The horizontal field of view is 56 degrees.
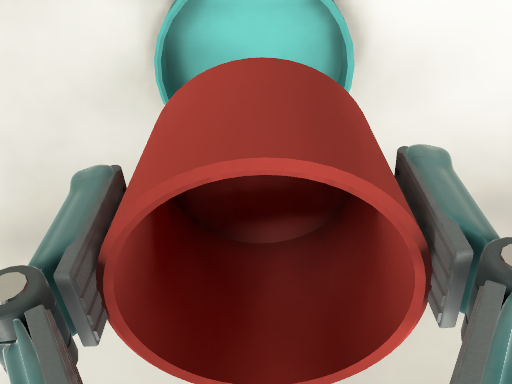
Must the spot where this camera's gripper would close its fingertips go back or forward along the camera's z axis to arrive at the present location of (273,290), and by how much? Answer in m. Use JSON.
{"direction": "forward", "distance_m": 0.030}

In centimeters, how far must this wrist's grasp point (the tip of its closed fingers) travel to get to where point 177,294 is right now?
4.0

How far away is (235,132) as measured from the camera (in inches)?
4.11

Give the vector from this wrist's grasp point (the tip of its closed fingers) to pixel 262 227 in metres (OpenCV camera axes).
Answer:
(0.001, 0.010, 0.044)

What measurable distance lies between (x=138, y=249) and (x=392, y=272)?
7.1 centimetres

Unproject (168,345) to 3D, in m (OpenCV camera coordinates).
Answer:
(-0.024, 0.043, 0.135)

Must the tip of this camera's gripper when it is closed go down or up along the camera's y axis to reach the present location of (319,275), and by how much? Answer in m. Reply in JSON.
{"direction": "down", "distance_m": 0.025}

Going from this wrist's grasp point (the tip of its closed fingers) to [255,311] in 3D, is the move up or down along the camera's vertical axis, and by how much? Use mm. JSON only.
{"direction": "down", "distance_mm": 36}

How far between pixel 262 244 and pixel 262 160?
94mm

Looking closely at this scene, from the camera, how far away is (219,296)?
6.31 inches

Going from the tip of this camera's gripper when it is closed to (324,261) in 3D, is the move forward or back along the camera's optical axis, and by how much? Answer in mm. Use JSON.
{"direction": "forward", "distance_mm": 30}

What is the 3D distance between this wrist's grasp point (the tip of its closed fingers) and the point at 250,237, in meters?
0.05

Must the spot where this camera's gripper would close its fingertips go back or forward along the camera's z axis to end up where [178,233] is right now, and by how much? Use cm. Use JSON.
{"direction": "forward", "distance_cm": 3.0}

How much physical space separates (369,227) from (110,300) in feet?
0.26

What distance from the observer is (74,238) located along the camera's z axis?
110 millimetres

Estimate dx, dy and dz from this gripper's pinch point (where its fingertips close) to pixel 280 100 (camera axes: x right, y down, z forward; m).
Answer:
(0.005, -0.026, -0.018)

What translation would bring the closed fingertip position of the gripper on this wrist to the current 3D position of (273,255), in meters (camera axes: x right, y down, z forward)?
(0.005, 0.020, 0.043)

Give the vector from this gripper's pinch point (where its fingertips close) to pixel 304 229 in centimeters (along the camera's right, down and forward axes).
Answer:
(1.7, 1.0, 4.5)

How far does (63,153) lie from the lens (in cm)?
26.2

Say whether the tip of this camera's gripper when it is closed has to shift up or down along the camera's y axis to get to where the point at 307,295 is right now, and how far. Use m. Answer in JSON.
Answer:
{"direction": "down", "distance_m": 0.031}
